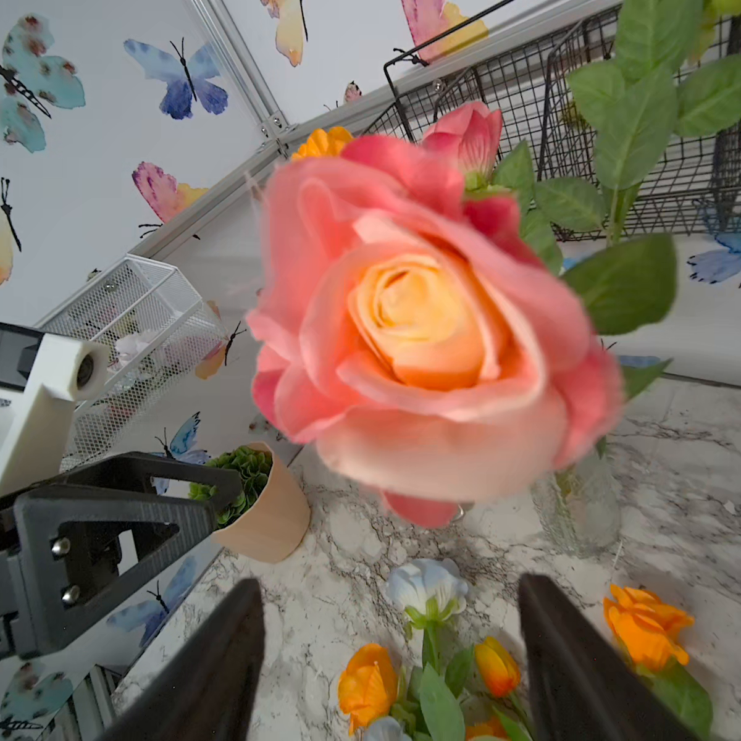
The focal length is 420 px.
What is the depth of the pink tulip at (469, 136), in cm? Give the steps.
Physical size ≈ 5.0 cm
Endpoints: (447, 114), (495, 161)
Size in the image = √((495 − 447)² + (161 − 114)²) = 67 px
Distance = focal length × physical size / size in the image = 420 × 5.0 / 67 = 31.3 cm
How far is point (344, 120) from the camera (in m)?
0.572
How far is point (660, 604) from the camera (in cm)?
33.6
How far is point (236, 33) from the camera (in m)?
0.609
